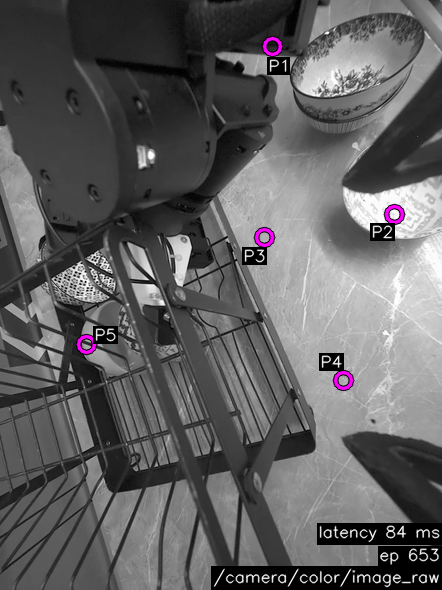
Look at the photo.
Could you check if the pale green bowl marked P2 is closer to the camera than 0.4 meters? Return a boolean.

true

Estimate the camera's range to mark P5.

0.307 meters

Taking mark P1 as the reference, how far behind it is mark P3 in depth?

0.248 meters

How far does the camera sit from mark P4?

0.316 meters

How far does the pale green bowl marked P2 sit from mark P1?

0.267 meters

